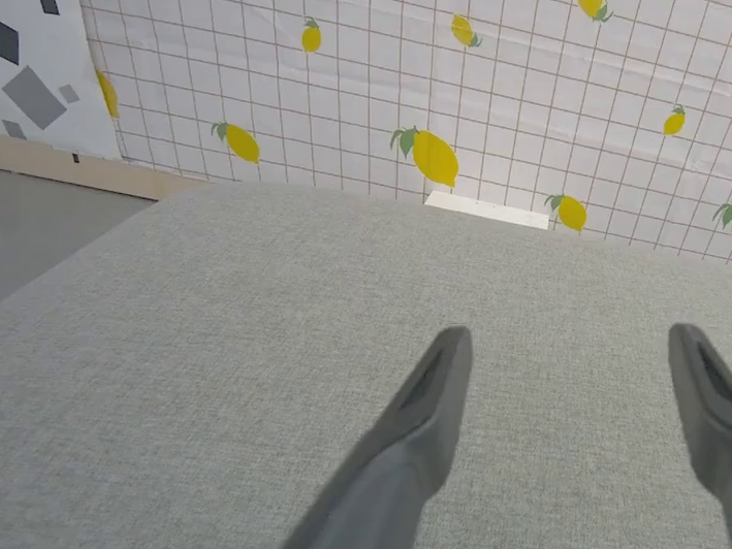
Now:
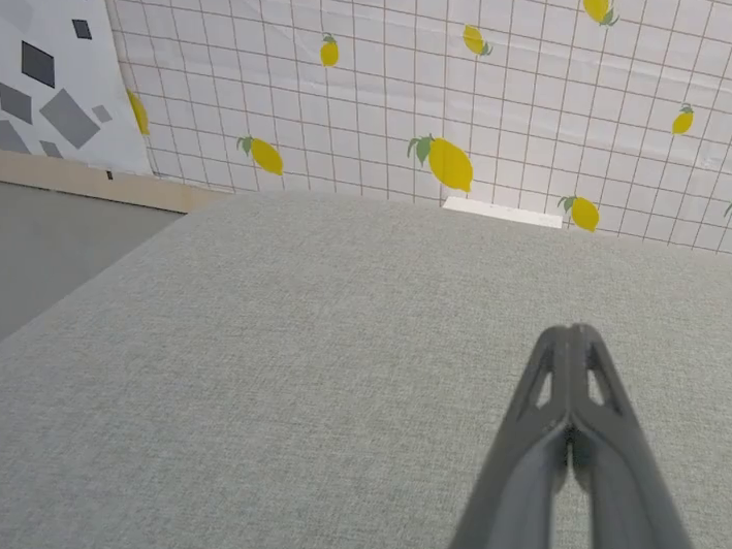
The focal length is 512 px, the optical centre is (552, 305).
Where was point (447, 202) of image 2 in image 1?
[431, 197]
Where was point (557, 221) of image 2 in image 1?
[543, 220]
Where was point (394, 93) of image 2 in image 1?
[378, 82]
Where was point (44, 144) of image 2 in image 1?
[7, 124]
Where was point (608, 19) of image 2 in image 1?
[602, 14]
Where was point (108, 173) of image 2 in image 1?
[75, 156]
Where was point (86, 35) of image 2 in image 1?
[53, 10]
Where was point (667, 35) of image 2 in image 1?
[661, 34]
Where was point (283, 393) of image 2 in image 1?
[249, 409]
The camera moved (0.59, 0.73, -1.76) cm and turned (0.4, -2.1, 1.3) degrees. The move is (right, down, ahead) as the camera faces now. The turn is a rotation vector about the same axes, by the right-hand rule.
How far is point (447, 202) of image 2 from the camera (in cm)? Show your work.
Match in image 1: (431, 197)
Lens distortion: small
Corrected for the turn = (431, 197) rotated by (-0.4, 2.1, -1.3) degrees = (448, 204)
Disparity in y = 204 - 202 = 2 px, too small to triangulate
Depth by eye: about 86.2 cm
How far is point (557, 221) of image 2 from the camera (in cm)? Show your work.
Match in image 1: (543, 220)
Lens distortion: small
Corrected for the turn = (543, 220) rotated by (-0.4, 2.1, -1.3) degrees = (560, 224)
Disparity in x = 560 - 557 = 3 px, too small to triangulate
Depth by eye: about 87.7 cm
